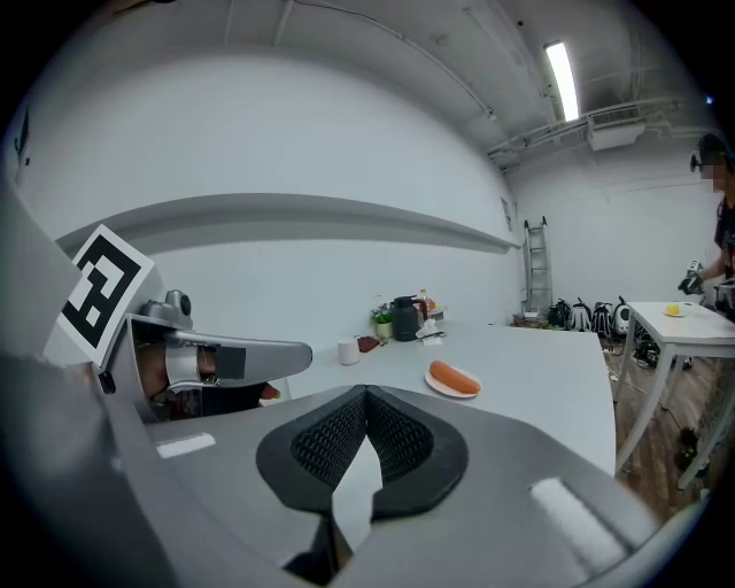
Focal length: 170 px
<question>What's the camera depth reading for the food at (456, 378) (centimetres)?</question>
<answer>The camera is 39.3 centimetres from the food at (456, 378).</answer>
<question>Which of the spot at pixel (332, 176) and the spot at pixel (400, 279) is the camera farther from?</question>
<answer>The farther one is the spot at pixel (400, 279).</answer>
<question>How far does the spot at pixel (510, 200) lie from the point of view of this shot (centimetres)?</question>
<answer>The depth is 240.4 centimetres.</answer>
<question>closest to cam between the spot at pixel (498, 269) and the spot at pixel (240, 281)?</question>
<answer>The spot at pixel (240, 281), I think.</answer>
